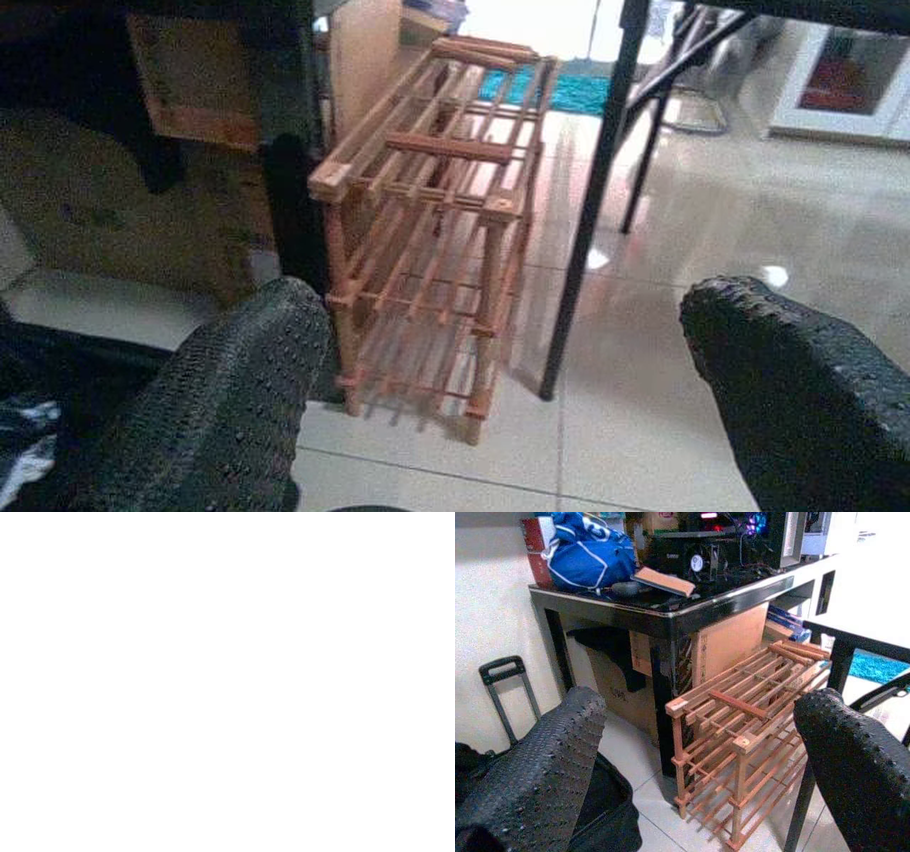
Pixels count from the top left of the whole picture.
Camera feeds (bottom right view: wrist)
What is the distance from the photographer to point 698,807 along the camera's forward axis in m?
0.93

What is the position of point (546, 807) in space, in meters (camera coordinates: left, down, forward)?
(0.030, 0.028, 0.062)

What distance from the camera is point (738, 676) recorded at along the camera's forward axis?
2.821ft

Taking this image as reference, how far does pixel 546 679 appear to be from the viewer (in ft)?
4.05

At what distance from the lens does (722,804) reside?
3.100 ft

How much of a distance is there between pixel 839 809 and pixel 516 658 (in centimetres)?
120.7

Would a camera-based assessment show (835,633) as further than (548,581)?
No

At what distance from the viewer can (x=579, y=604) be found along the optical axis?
0.86 m

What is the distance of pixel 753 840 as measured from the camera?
2.860 feet

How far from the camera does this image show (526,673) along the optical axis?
3.668 feet

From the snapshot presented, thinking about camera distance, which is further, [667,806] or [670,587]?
[667,806]

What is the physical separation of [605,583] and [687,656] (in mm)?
375

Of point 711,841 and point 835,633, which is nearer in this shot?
point 835,633

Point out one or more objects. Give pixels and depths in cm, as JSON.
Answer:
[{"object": "wooden rack", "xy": [746, 724], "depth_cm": 65.9}]

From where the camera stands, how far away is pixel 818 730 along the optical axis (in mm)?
88

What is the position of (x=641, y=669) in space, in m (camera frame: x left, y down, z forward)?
(0.140, -0.031, 0.951)

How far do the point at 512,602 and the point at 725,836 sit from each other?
3.584 ft

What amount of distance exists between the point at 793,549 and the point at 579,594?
2.502ft
